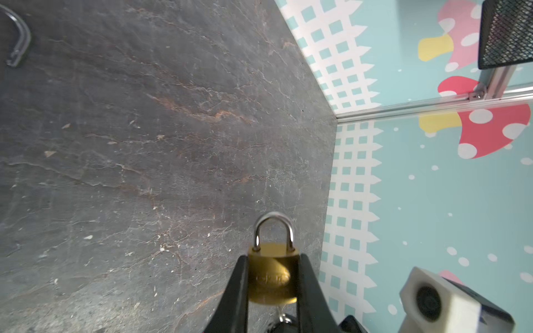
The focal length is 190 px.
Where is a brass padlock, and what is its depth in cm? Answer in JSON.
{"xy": [274, 258], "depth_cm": 8.3}
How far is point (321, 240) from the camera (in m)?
0.617
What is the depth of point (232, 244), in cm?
31.1
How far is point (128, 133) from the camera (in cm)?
19.9
